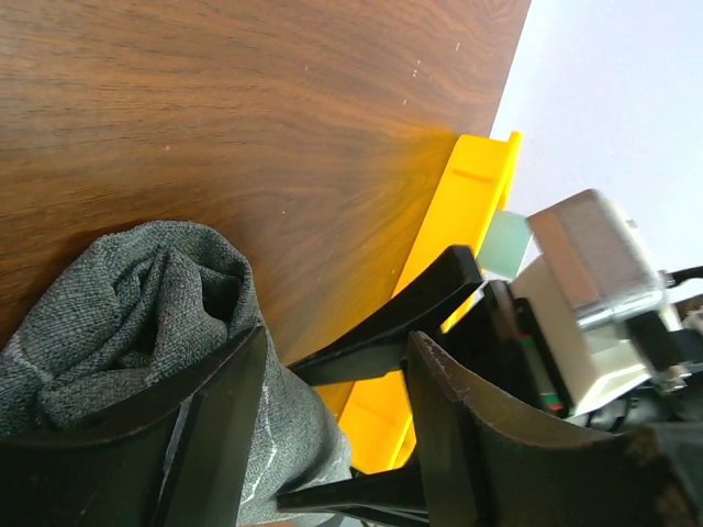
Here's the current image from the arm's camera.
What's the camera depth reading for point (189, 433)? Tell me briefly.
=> Approximately 8.1 centimeters.
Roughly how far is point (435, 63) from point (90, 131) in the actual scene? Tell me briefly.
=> ~26.5 centimeters
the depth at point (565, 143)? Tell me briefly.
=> 67.9 centimeters.
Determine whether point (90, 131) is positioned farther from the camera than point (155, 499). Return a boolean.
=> True
